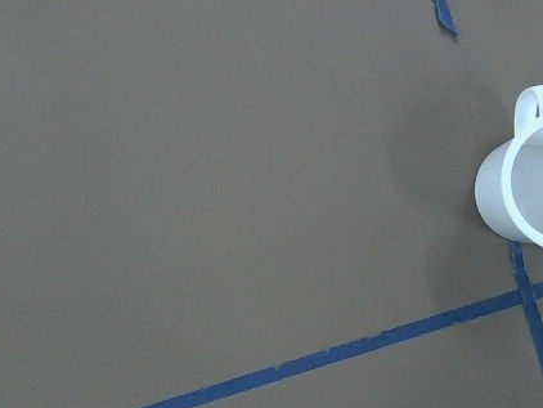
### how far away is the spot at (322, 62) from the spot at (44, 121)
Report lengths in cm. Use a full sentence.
The Euclidean distance from the spot at (44, 121) to the spot at (322, 62) measures 18.2 cm.

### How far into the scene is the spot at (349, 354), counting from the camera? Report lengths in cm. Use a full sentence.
In camera coordinates, the spot at (349, 354) has a depth of 37.6 cm.

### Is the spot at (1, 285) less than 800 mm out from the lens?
yes

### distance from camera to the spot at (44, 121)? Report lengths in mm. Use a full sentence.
The distance between the lens and the spot at (44, 121) is 396 mm.

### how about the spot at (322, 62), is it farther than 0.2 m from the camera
yes

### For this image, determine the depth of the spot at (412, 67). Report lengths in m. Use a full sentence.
Looking through the camera, the spot at (412, 67) is about 0.390 m away.

